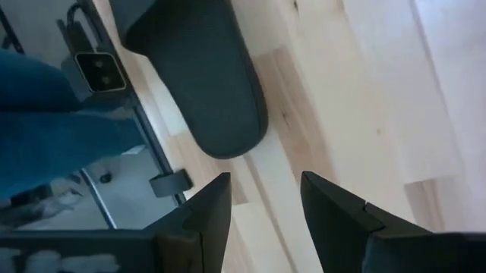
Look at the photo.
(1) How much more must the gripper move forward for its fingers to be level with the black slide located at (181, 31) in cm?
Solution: 12.8 cm
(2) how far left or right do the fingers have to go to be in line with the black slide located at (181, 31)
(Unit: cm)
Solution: 6.4 cm left
